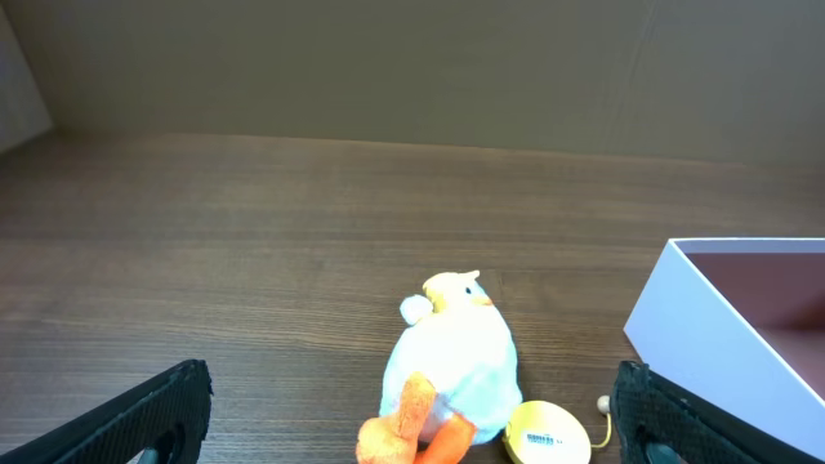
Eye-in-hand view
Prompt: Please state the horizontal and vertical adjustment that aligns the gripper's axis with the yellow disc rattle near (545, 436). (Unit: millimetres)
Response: 80 millimetres right, 148 millimetres down

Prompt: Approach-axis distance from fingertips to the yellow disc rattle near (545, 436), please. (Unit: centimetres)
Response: 10 centimetres

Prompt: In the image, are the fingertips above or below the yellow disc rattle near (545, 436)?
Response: above

